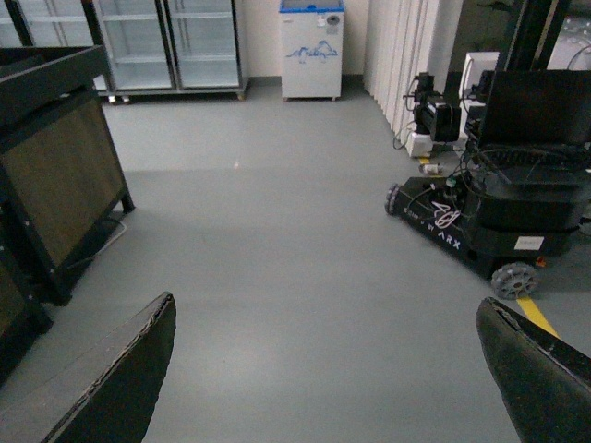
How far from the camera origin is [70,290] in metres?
1.25

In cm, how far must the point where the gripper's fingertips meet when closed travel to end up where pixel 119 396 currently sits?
5.2

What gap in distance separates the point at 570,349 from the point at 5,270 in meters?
1.23

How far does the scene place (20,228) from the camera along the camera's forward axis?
3.347 feet

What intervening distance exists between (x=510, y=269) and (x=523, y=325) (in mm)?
1249

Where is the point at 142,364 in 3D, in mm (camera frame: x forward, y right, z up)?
(81, -34, -31)

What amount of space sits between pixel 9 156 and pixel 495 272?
1.49m

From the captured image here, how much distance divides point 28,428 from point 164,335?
0.04 metres

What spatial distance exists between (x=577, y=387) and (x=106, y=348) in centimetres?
9.3

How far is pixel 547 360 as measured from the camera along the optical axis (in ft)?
0.25

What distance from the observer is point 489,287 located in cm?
124.4

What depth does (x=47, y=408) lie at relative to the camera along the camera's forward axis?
2.41 inches

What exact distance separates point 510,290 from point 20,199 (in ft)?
4.88

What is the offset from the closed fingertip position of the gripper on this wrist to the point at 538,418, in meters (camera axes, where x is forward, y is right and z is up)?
(-0.022, 0.044, -0.019)

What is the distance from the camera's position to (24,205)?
1.02m

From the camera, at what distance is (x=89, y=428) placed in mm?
66

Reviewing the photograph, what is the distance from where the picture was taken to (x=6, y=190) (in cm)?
96.8

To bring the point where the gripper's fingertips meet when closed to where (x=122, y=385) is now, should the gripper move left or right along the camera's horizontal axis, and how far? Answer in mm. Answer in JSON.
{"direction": "left", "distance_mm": 43}

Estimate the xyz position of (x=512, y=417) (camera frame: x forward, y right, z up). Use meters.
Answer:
(0.087, 0.052, -0.046)

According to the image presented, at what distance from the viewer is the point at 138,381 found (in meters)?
0.08

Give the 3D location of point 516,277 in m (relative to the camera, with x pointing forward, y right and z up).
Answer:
(1.152, 0.697, -0.162)
